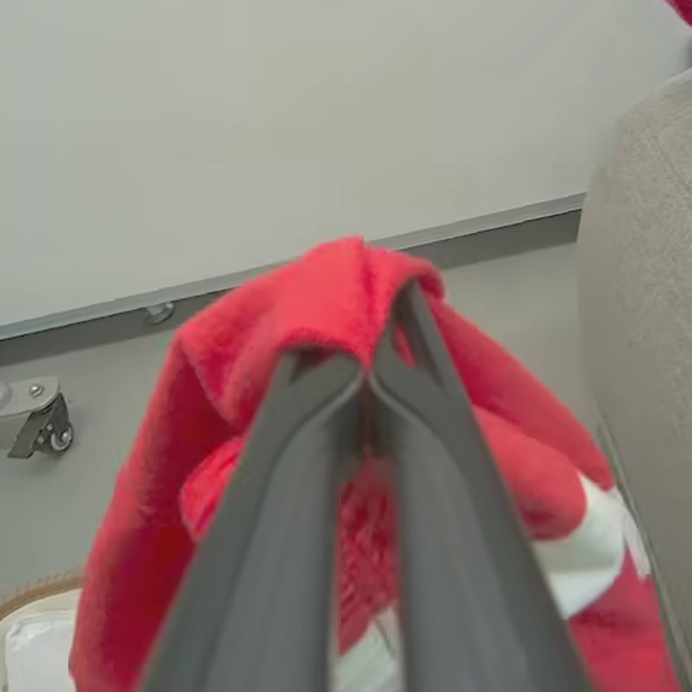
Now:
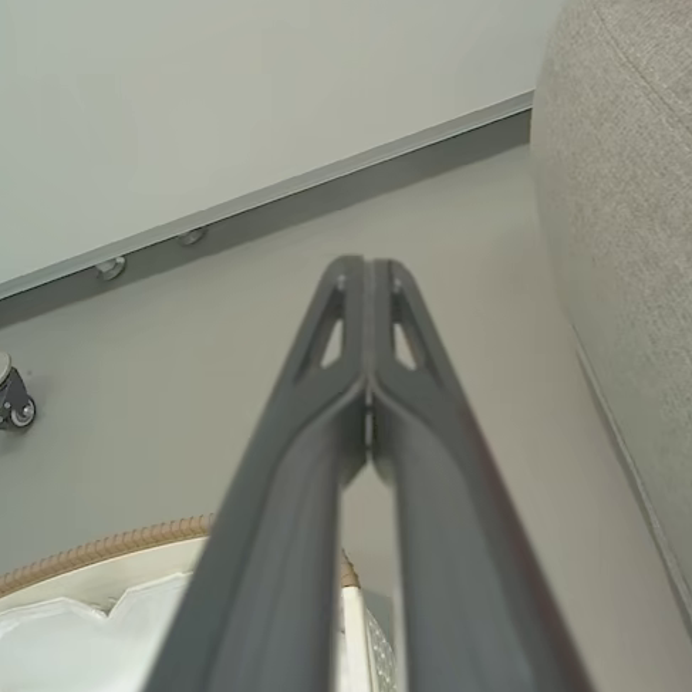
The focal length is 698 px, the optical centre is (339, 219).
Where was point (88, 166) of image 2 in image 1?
[159, 214]
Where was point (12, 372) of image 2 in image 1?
[58, 397]
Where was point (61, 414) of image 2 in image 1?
[96, 444]
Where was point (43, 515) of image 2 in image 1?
[68, 538]
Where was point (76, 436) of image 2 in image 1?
[108, 467]
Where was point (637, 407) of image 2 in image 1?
[660, 478]
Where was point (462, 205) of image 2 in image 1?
[500, 292]
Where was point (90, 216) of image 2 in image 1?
[151, 260]
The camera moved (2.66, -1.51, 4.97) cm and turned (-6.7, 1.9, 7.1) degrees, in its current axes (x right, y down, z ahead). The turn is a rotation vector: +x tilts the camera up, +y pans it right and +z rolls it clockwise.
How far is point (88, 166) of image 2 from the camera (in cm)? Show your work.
Match in image 1: (159, 214)
Lens distortion: small
Without the rotation = (159, 214) rotated by (6.7, -1.9, -7.1) degrees = (129, 156)
Disparity in x = 129 − 88 = 41 px
Pixels from centre = 129 − 339 = -210 px
Depth = (focal length × move right − pixels from centre × move ahead) / disparity = (698 × 2.66 − (-210) × 4.97) / 41 = (1856.68 − (-1043.7)) / 41 = 2900.38 / 41 = 70.7 cm
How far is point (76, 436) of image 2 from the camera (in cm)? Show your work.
Match in image 1: (108, 467)
Lens distortion: small
Without the rotation = (108, 467) rotated by (6.7, -1.9, -7.1) degrees = (118, 408)
Disparity in x = 118 − 76 = 42 px
Pixels from centre = 118 − 339 = -221 px
Depth = (focal length × move right − pixels from centre × move ahead) / disparity = (698 × 2.66 − (-221) × 4.97) / 42 = (1856.68 − (-1098.37)) / 42 = 2955.05 / 42 = 70.4 cm
